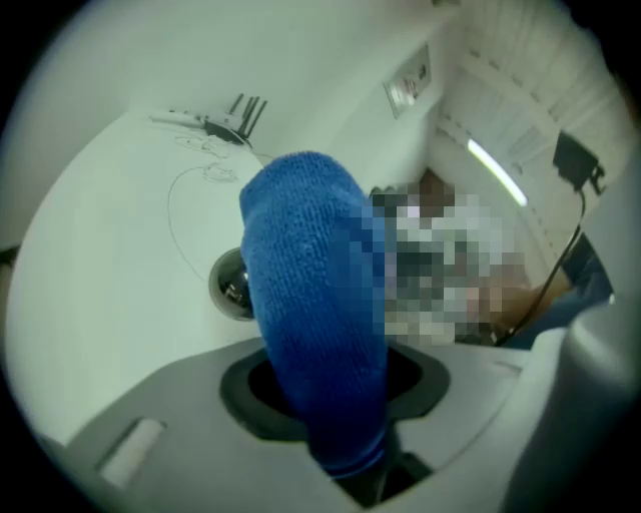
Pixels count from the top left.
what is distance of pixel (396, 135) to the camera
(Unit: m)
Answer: 1.202 meters
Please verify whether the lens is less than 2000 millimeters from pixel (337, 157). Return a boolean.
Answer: true
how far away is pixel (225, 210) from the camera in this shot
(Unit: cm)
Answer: 26.7 centimeters
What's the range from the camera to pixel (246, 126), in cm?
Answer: 51.0 centimeters
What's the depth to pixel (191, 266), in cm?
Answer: 16.5 centimeters
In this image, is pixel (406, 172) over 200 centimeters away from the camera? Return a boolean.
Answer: true
